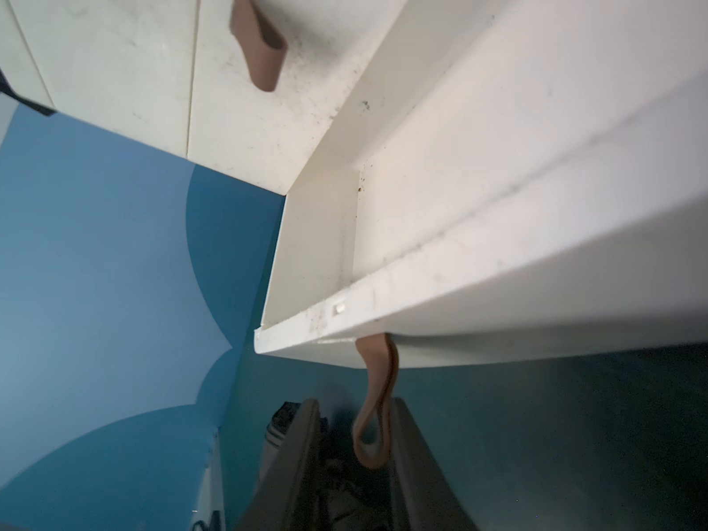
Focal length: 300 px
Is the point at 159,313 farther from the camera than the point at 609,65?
yes
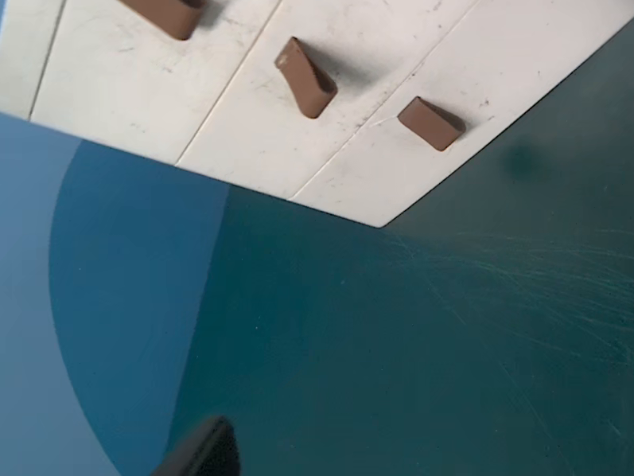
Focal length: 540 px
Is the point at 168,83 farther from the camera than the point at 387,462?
no
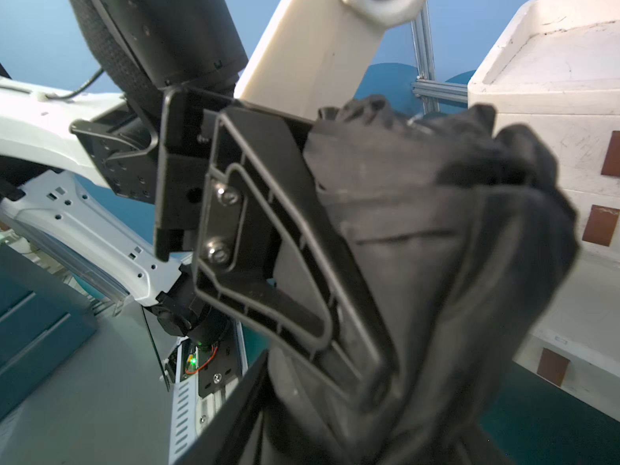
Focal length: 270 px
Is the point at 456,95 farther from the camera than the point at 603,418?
yes
